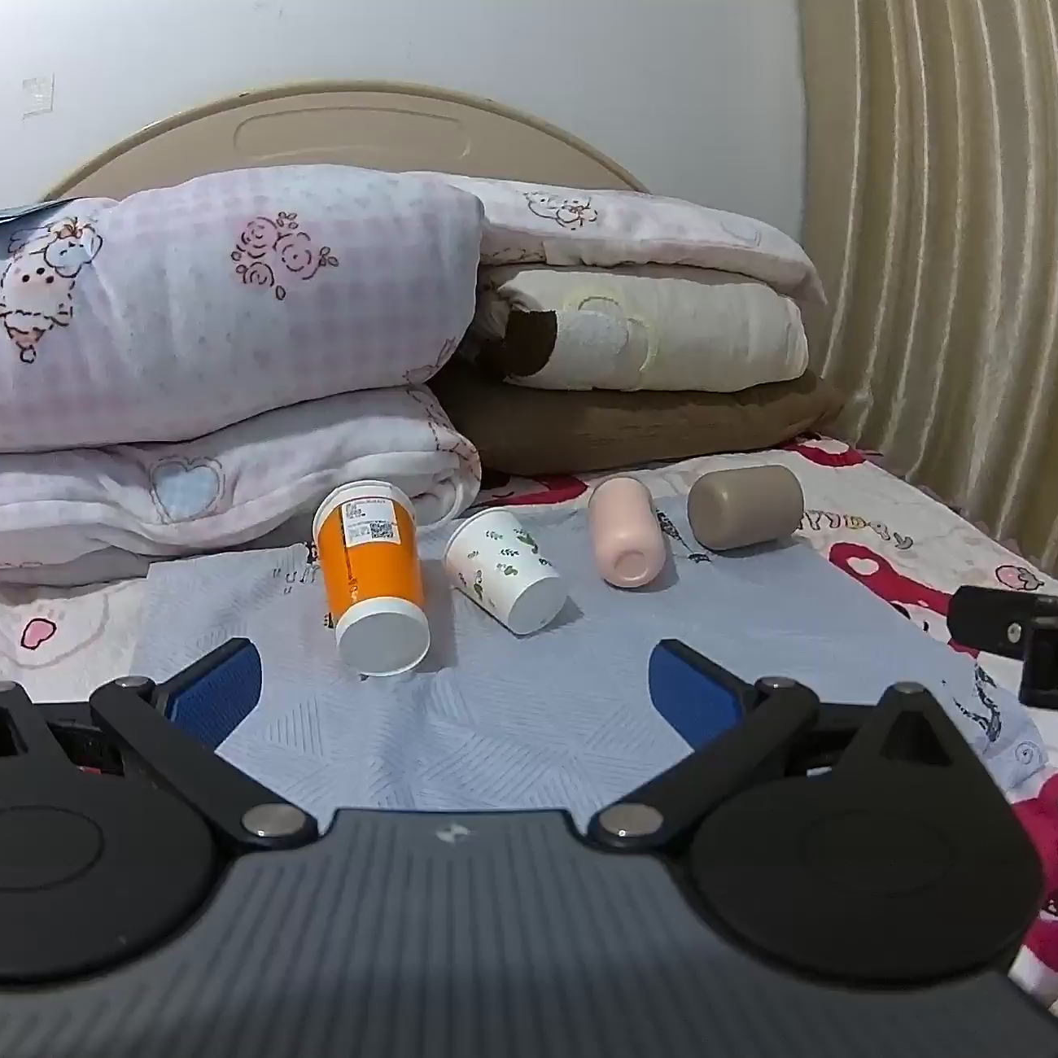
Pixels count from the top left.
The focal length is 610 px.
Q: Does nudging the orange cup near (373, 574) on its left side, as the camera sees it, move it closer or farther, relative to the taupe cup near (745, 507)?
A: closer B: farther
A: A: closer
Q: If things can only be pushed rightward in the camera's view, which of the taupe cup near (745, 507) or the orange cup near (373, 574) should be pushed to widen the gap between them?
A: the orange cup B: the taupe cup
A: B: the taupe cup
